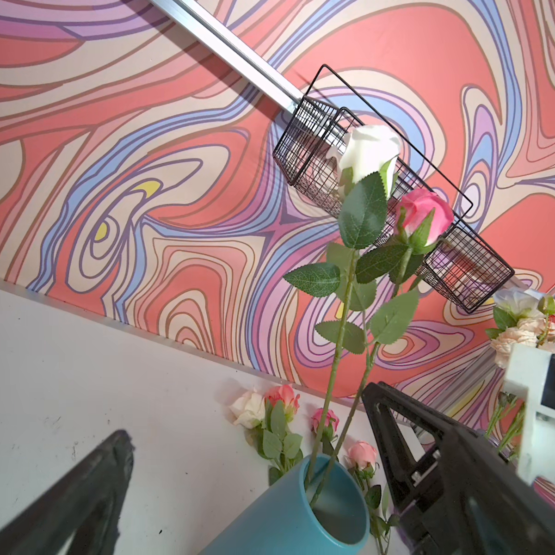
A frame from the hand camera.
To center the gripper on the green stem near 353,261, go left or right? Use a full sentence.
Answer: To line up with the green stem near 353,261, the gripper must shift right.
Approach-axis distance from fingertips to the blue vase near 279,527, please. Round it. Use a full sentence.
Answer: Moving straight along its axis, the tool tip reaches the level of the blue vase near 279,527 after 7 cm.
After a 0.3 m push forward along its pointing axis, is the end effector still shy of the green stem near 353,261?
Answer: no
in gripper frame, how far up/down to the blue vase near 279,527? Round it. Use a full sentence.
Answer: The TCP, moving up or down in gripper coordinates to center on the blue vase near 279,527, needs to go 19 cm down.
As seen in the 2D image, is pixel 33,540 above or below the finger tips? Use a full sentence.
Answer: Pixel 33,540 appears below the finger tips in the 2D image.
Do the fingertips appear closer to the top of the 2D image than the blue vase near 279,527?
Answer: Yes.
